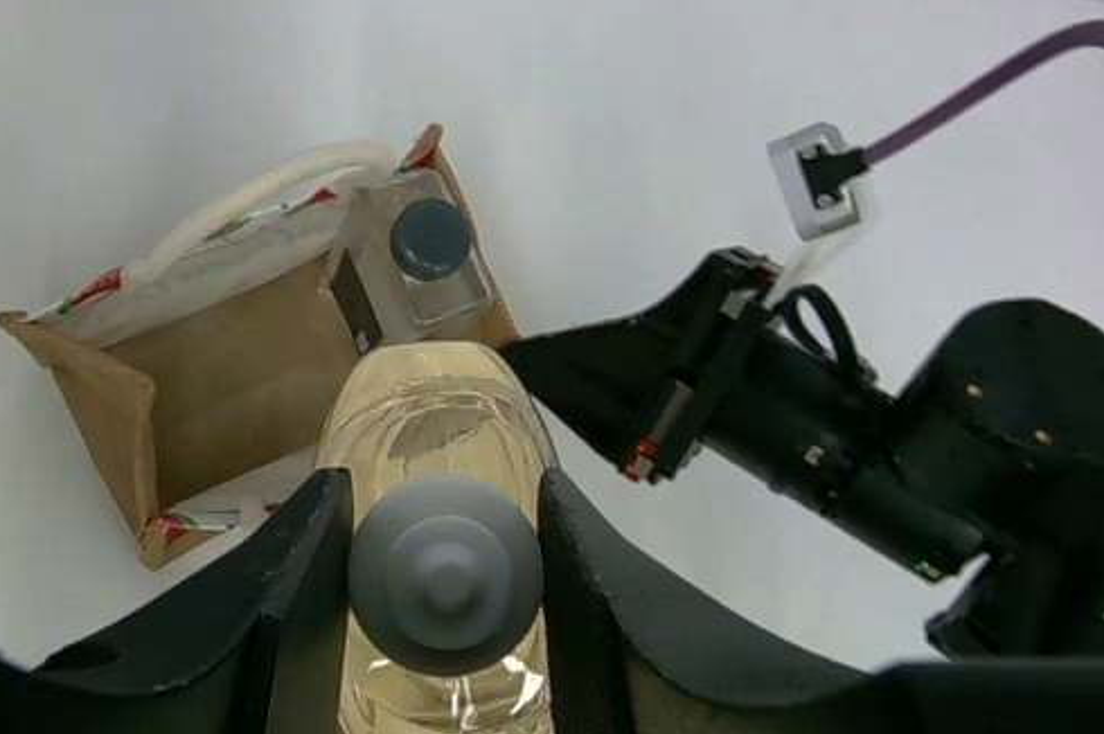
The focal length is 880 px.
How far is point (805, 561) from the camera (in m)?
0.60
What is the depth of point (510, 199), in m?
0.60
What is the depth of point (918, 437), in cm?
29.4
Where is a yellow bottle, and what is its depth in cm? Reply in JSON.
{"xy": [426, 408], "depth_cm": 15.6}
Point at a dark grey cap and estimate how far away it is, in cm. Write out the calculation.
Pixel: (447, 566)
Endpoints: (446, 476), (446, 674)
Apparent span = 674 - 476 = 198 px
Actual span ≈ 2.8 cm
Distance from the camera = focal length * actual span / apparent span = 880 * 2.8 / 198 = 12.4 cm
